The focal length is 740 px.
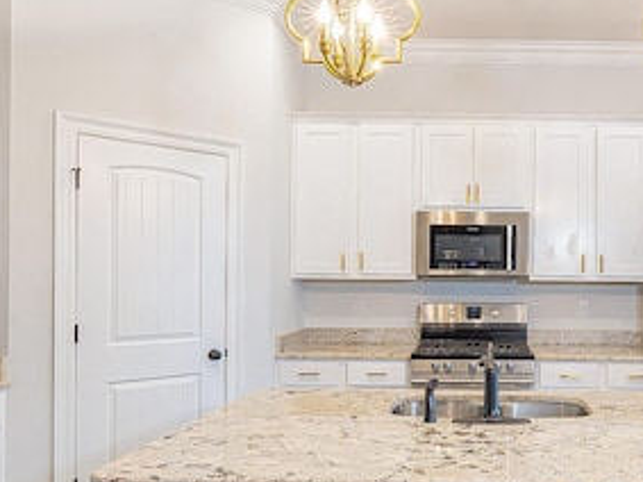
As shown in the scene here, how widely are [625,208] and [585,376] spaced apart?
44.1 inches

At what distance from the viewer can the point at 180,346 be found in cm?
407

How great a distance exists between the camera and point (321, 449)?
6.26 ft

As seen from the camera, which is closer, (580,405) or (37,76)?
(580,405)

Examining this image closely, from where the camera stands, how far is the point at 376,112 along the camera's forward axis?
5.02 metres

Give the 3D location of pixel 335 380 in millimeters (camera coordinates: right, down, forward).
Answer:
(92, 833, 4427)

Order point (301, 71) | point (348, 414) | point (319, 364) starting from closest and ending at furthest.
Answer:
point (348, 414), point (319, 364), point (301, 71)

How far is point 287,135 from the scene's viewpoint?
190 inches

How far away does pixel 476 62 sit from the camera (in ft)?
16.6

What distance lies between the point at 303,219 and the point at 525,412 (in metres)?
2.48

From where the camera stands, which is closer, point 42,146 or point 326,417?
point 326,417

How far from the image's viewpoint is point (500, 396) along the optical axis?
2.59m

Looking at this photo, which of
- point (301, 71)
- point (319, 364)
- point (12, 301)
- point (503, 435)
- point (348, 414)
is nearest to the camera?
point (503, 435)

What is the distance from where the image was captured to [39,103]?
376 centimetres

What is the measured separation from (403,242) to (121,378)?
5.96 feet

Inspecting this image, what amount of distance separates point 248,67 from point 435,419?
2.77 meters

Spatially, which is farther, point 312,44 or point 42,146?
point 42,146

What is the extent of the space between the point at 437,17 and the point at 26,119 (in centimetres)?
234

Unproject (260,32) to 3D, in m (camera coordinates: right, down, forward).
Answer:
(-0.31, -1.16, 4.48)

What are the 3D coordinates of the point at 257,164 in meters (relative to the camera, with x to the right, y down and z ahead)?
(-0.33, -0.42, 4.43)

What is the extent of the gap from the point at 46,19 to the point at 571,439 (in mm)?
3072

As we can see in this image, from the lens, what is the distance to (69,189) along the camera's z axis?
12.4 feet

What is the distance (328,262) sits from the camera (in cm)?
479
